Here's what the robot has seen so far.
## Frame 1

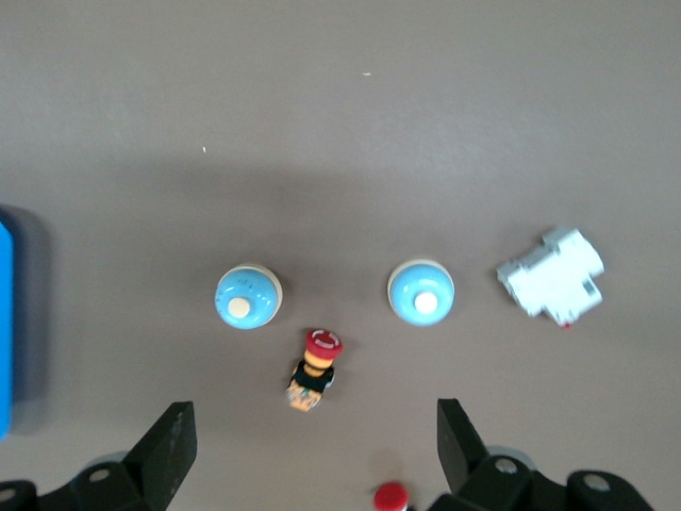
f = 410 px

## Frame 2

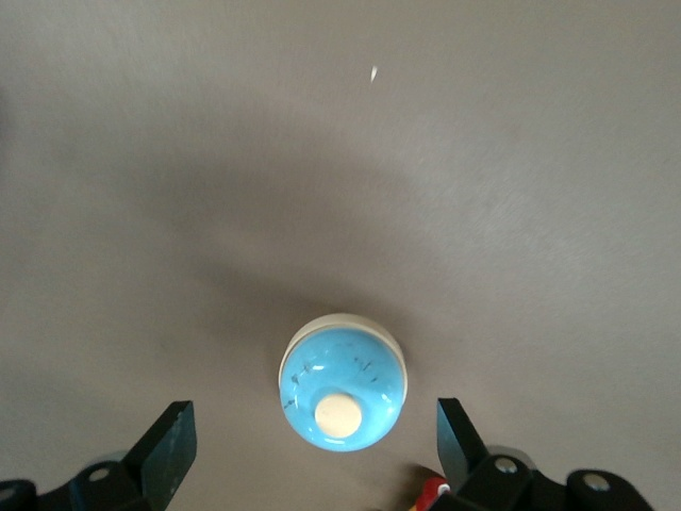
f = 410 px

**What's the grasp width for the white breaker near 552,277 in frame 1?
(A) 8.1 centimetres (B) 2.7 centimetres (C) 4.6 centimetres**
A

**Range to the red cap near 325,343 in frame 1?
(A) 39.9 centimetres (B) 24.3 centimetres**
A

